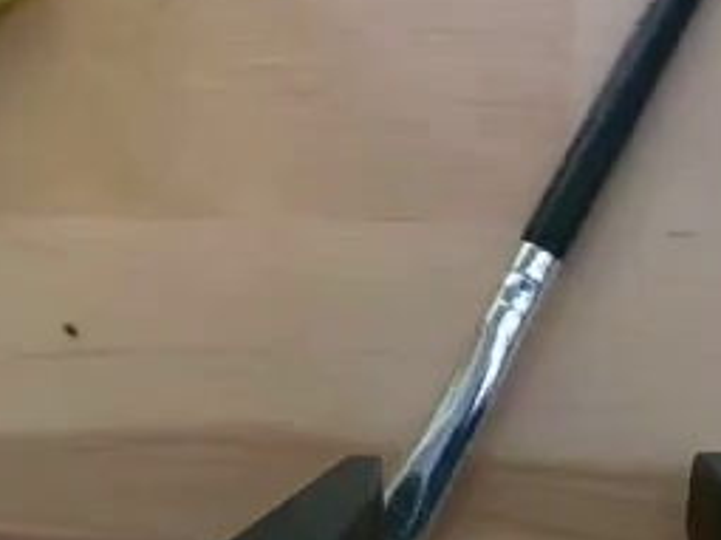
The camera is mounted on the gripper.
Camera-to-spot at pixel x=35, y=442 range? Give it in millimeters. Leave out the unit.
132
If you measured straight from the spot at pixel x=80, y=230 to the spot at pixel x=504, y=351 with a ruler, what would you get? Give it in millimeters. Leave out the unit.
65
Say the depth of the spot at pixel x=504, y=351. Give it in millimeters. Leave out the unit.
119
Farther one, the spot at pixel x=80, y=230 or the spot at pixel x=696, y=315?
spot at pixel x=80, y=230
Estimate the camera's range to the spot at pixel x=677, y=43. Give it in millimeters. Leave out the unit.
126
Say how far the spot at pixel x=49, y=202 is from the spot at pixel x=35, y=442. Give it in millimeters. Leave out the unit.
35
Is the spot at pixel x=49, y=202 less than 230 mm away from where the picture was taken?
yes
